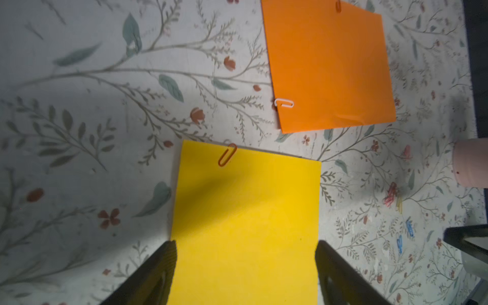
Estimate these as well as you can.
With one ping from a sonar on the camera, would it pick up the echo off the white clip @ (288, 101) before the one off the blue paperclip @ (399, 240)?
yes

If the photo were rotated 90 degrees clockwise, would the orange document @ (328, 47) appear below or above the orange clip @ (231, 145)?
below

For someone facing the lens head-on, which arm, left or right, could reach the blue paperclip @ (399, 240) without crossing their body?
left

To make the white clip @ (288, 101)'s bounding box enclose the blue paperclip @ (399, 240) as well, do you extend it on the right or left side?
right

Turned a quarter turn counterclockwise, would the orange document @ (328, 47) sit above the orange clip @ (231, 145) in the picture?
yes

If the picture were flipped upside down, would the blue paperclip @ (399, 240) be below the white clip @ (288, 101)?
no

